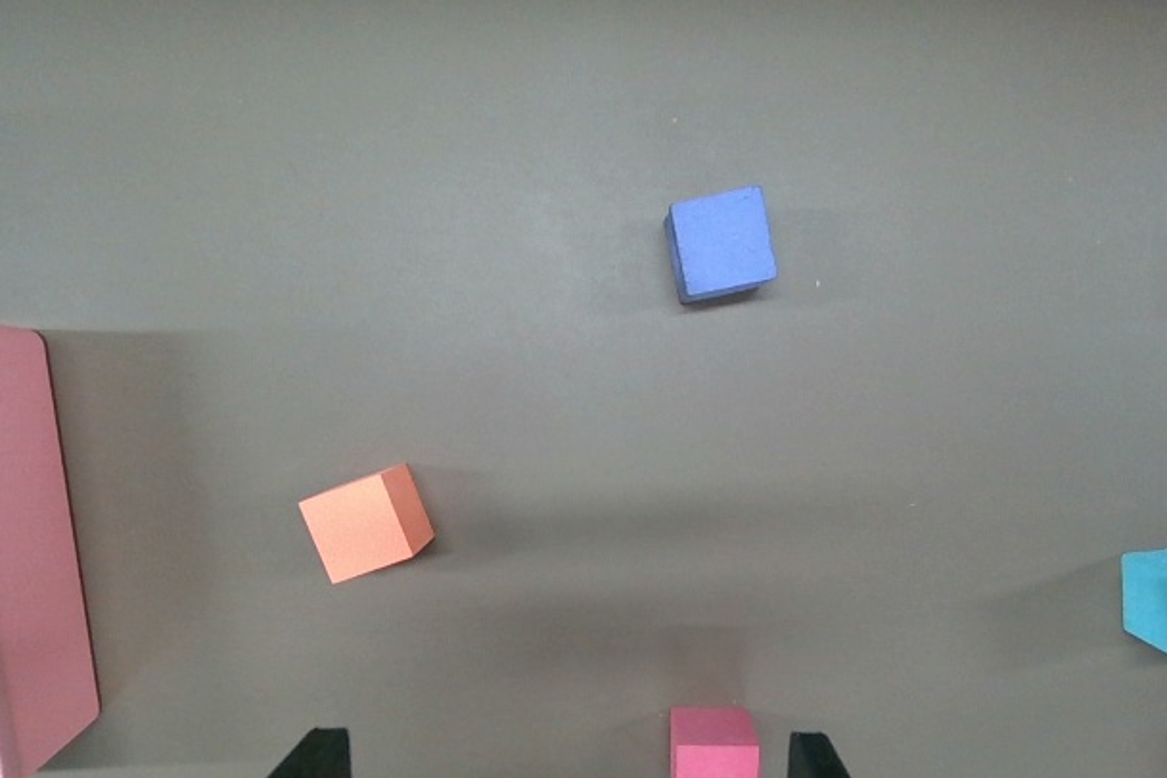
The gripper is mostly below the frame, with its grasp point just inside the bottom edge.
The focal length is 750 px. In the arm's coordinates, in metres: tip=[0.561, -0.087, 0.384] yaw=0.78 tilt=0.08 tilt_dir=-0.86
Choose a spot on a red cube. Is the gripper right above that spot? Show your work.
Red cube: pixel (713, 761)
Spot straight below the gripper: (608, 462)
Gap right in the picture ≈ 0.071 m
Gap up in the picture ≈ -0.204 m
Picture right, in the arm's axes = (cos(yaw), sin(yaw)) = (cos(0.78), sin(0.78)) = (0.711, 0.703)
Picture up, in the arm's axes = (-sin(yaw), cos(yaw)) = (-0.703, 0.711)
Move = gap right · picture right + gap up · picture up = 0.071 · (0.711, 0.703) + (-0.204) · (-0.703, 0.711) = (0.194, -0.095) m
Target = tip + move = (0.561, -0.087) + (0.194, -0.095) = (0.755, -0.182) m
Distance to move = √(0.194² + (-0.095)²) = 0.216 m
Lined up (within 0.02 m)? 0.216 ≥ 0.02, so no
